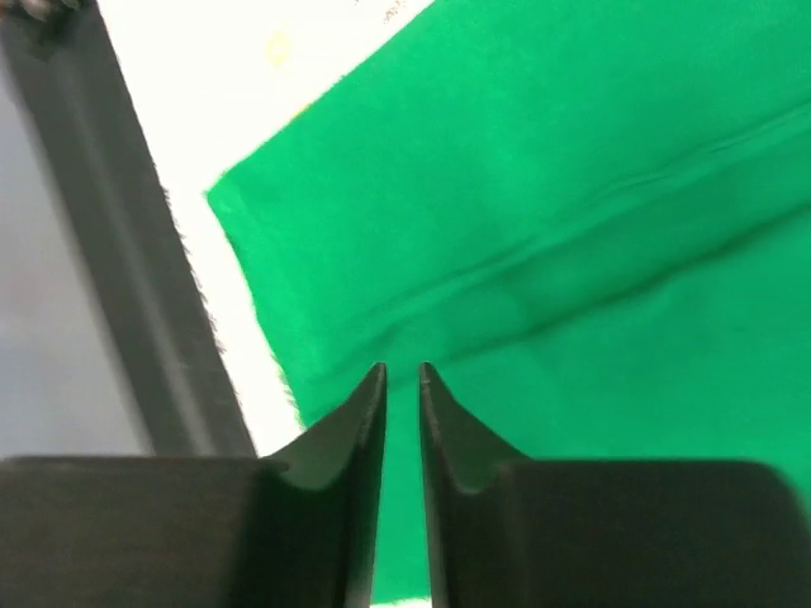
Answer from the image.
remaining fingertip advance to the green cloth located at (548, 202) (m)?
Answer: 0.074 metres.
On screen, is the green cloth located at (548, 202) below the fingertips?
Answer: No.
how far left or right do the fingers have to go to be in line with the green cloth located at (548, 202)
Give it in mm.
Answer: Right: 56 millimetres.
